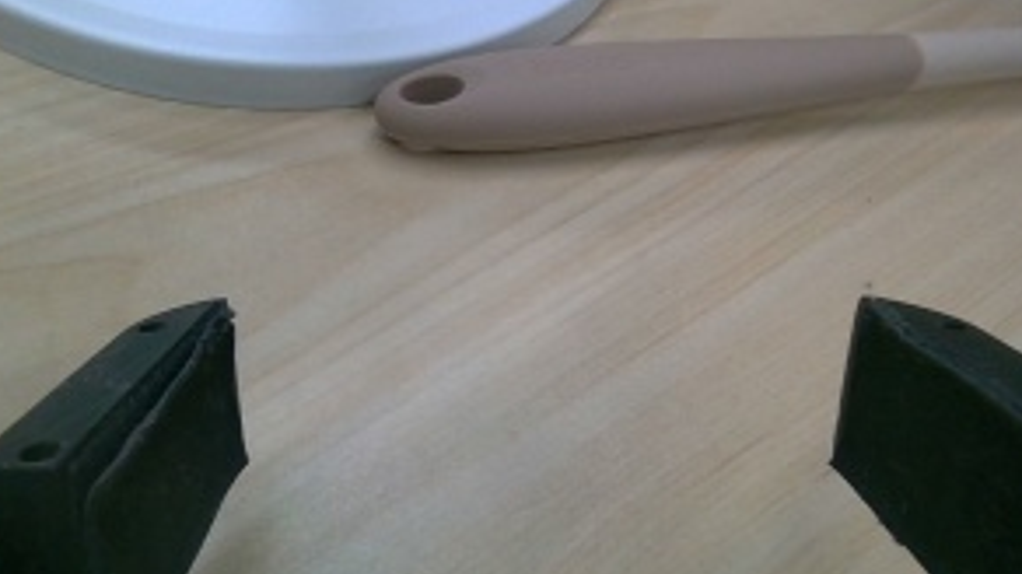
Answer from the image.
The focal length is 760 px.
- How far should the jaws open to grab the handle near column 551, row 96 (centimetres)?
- about 1.9 cm
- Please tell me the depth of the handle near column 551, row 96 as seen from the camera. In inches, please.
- about 6.3 in
